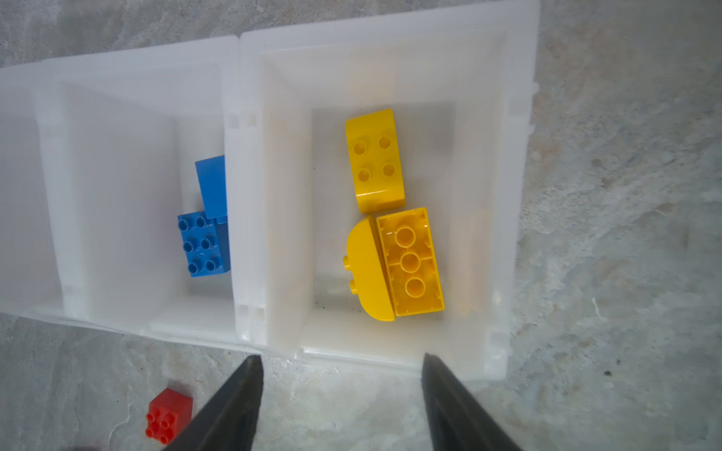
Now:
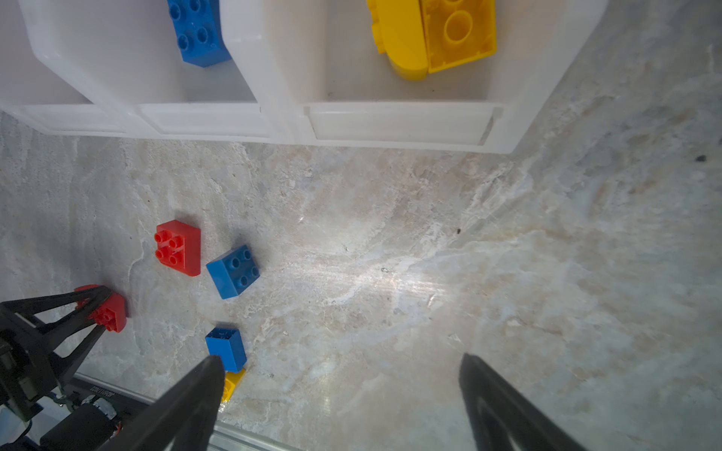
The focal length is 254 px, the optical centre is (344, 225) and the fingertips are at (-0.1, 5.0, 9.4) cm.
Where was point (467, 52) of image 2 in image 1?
[424, 305]
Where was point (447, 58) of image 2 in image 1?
[409, 307]
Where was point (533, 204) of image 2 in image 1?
[491, 397]
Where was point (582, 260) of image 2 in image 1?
[538, 445]
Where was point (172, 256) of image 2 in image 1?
[163, 435]
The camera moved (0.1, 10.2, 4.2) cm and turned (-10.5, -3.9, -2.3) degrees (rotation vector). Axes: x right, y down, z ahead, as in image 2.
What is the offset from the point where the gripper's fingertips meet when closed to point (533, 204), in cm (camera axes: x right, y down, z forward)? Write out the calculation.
Match in image 1: (491, 397)
Lens distortion: small, but non-square pixels can throw off triangulation
Depth ≈ 15.9 cm
Right of the camera = (x − centre x) × depth / focal length = (533 − 344) × 15.9 / 254 = 11.8 cm
Down from the camera = (y − centre y) × depth / focal length = (204 − 225) × 15.9 / 254 = -1.3 cm
From the fingertips = (right, down, depth) − fingertips = (11.8, -1.3, 15.9) − (-0.1, 5.0, 9.4) = (11.9, -6.3, 6.5) cm
Between the fingers? no
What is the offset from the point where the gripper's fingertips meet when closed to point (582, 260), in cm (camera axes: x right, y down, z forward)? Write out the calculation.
Match in image 1: (538, 445)
Lens distortion: small, but non-square pixels can throw off triangulation
Depth ≈ 16.0 cm
Right of the camera ≈ 15.1 cm
Down from the camera ≈ 2.1 cm
From the fingertips = (right, down, depth) − fingertips = (15.1, 2.1, 16.0) − (-0.1, 5.0, 9.4) = (15.2, -2.9, 6.6) cm
Between the fingers? no
